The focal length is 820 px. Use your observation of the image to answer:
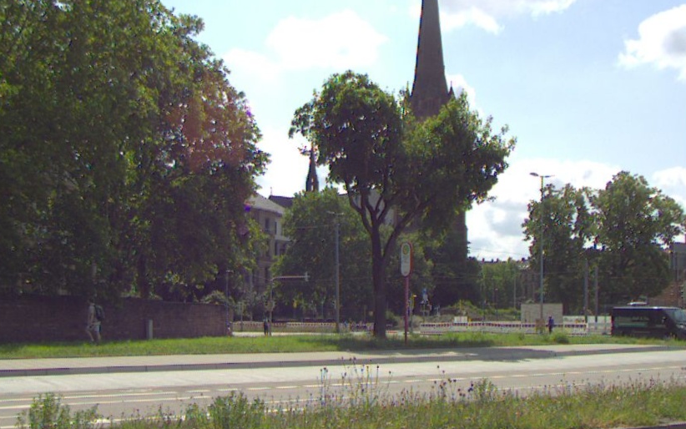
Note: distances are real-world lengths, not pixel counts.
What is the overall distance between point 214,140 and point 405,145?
611 inches

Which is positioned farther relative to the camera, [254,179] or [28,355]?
[254,179]

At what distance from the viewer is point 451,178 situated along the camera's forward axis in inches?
1349

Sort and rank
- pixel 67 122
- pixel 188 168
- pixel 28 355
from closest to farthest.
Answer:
1. pixel 28 355
2. pixel 67 122
3. pixel 188 168

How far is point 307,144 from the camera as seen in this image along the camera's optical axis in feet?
113

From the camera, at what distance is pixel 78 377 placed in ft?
56.0

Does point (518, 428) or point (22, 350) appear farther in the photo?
point (22, 350)

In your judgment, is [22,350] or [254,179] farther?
[254,179]

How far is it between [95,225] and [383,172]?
43.5ft

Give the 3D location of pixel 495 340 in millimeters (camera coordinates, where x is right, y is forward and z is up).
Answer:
(5528, 30812, -4459)

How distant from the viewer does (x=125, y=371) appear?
60.4 feet

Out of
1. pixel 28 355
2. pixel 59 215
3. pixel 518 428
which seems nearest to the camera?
pixel 518 428

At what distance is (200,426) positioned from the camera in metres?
8.03

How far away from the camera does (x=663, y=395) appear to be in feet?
36.3

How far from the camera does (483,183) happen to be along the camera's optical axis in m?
34.4

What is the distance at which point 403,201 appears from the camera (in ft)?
112

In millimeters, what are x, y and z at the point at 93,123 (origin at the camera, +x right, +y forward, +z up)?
(-10934, 35416, 3812)

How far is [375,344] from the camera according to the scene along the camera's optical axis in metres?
27.4

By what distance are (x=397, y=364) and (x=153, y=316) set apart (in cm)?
2918

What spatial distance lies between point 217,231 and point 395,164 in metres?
14.2

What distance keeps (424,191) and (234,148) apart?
1393 cm

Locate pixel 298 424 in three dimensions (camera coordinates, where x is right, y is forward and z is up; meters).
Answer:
(-0.43, 7.70, -1.92)

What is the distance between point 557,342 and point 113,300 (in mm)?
21942
